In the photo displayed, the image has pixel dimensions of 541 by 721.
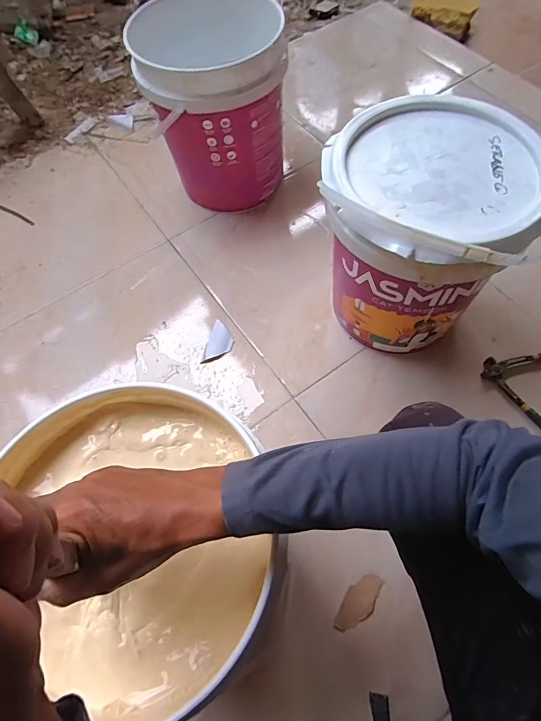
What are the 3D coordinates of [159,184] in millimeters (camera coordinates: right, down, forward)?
(-277, -443, 1022)

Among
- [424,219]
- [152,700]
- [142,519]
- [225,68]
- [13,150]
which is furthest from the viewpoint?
[13,150]

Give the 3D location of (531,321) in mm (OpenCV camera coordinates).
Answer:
(530, -79, 793)

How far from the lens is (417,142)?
1.857 feet

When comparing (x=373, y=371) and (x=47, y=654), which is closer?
(x=47, y=654)

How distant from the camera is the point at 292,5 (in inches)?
53.92

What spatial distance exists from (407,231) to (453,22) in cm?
123.8

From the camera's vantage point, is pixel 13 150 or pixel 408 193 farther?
pixel 13 150

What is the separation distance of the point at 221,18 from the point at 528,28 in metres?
1.257

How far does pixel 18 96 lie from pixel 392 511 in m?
1.372

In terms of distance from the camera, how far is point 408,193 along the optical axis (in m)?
0.526

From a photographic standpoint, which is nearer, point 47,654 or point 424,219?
point 47,654

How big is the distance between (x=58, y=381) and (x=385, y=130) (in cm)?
74.4

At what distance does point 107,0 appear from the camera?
1401 millimetres

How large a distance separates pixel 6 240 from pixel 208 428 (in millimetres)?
857

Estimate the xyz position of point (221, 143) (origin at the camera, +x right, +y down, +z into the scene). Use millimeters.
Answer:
(-97, -430, 799)

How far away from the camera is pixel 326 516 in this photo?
0.297 m

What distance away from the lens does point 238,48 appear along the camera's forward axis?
727mm

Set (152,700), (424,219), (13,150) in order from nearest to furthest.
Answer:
(152,700) → (424,219) → (13,150)

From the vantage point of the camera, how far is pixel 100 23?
1345 millimetres

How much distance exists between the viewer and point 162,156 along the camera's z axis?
1.053 m

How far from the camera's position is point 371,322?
69.8 cm

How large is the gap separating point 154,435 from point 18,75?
140.4cm
